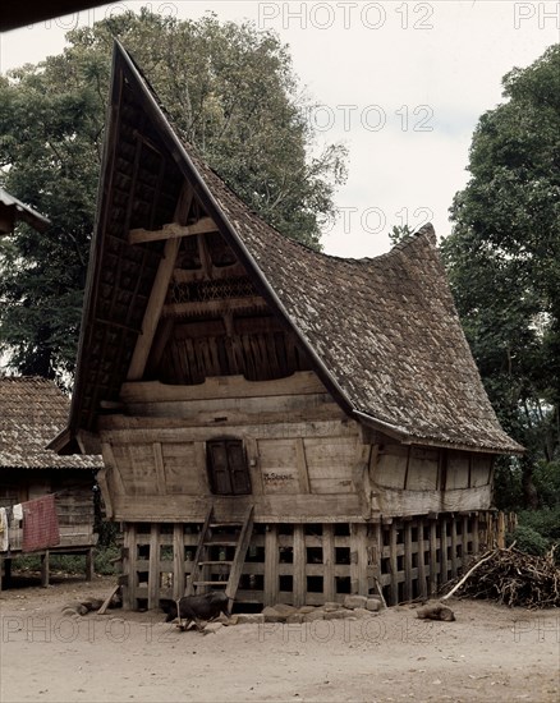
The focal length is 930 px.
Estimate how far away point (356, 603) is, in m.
14.13
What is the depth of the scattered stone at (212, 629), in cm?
1354.7
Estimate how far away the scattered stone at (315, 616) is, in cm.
1388.3
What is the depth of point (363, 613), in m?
13.77
